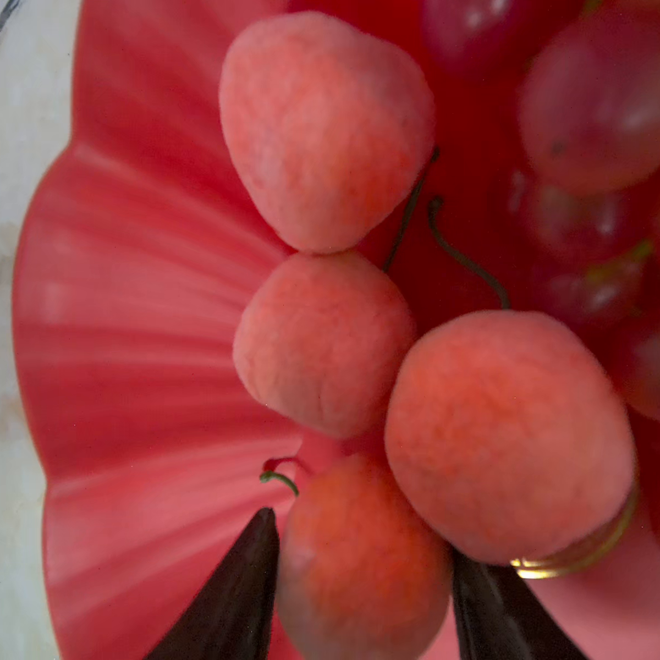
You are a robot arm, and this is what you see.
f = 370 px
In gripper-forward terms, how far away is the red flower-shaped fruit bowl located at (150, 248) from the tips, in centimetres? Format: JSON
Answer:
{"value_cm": 3.8}
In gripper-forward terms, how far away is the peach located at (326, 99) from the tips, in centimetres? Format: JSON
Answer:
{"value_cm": 0.6}
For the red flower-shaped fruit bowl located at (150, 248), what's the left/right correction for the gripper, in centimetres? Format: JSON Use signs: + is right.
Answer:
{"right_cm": -5.7}
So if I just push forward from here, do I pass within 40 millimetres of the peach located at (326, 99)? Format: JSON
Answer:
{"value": false}
